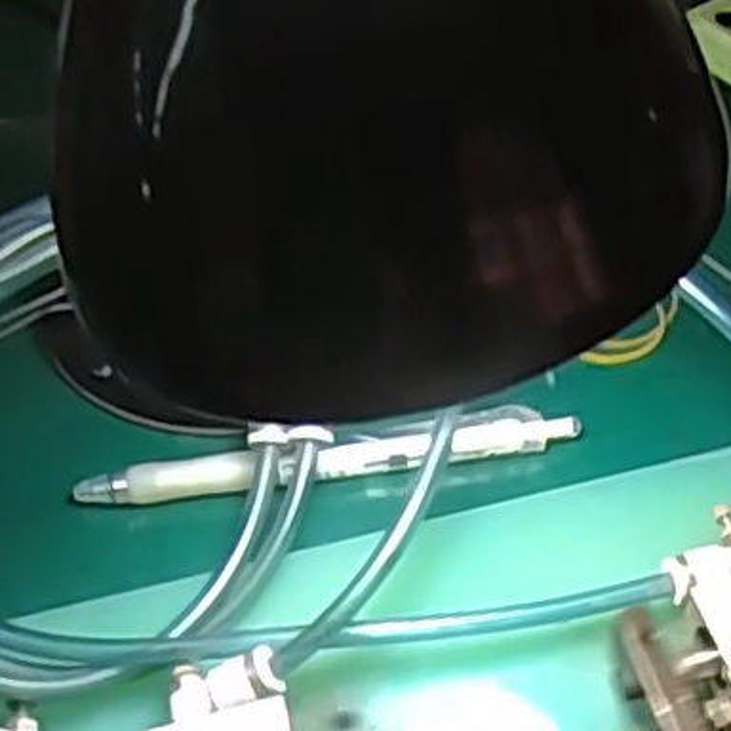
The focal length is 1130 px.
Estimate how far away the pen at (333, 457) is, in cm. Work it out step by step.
Edges: (71, 492), (580, 422)
Actual size parallel to the image plane ≈ 15.4 cm
Size in the image = √((580 − 71)² + (492 − 422)²) = 514 px
Distance from the camera = focal length × actual size ÷ size in the image = 1130 × 15.4 ÷ 514 = 33.9 cm
